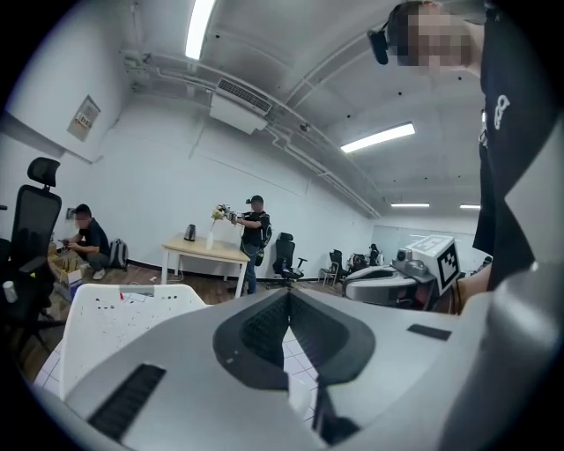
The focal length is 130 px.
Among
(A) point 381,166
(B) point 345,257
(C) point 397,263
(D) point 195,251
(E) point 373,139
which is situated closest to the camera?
(C) point 397,263

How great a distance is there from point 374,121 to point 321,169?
1.55 meters

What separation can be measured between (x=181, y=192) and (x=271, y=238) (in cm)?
194.6

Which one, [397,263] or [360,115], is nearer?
[397,263]

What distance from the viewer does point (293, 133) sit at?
2501mm

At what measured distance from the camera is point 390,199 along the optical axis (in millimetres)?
4499

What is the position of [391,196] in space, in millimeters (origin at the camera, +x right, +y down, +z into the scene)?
(4325, -1123, 4470)

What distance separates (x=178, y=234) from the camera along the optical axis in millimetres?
1709

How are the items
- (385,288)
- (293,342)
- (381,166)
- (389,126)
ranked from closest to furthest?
(385,288) → (293,342) → (389,126) → (381,166)

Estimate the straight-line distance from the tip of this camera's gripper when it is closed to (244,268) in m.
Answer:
1.65

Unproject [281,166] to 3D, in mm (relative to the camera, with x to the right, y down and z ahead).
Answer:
(-68, -1320, 2892)

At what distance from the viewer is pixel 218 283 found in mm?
2136

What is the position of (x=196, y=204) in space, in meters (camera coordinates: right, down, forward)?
(-1.511, -0.343, 2.045)

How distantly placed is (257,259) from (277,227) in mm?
1001

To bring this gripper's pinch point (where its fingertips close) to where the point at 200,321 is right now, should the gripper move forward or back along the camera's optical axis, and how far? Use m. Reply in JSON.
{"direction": "back", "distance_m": 0.054}

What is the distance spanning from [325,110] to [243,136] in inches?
67.99

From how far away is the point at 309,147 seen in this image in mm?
3013

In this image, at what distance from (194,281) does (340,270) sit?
3.50 m

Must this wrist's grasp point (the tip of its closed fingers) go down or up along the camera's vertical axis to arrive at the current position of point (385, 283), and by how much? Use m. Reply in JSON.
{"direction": "down", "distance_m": 0.028}

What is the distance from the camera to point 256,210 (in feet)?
6.49

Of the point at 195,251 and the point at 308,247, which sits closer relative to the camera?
the point at 195,251

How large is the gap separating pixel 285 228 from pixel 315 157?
196.6cm

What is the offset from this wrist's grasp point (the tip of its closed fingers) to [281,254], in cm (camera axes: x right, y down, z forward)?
(-7.1, 57.1, 265.1)

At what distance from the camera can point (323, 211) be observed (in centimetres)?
368.1

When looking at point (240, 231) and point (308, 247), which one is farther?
point (308, 247)

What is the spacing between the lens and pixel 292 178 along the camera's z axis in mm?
3057

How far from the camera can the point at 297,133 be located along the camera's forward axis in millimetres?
2404
